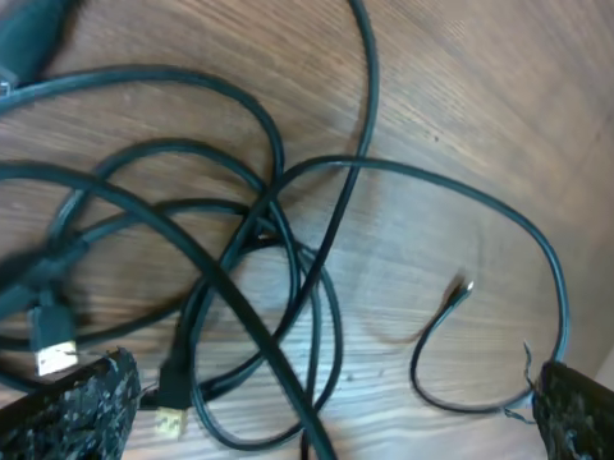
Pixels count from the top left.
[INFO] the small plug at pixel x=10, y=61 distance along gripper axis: 6.9 cm
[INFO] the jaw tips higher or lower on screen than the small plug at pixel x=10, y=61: lower
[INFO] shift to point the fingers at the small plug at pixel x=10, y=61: left by 10.4 cm; up by 6.3 cm
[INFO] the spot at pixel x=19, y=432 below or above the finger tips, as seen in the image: below
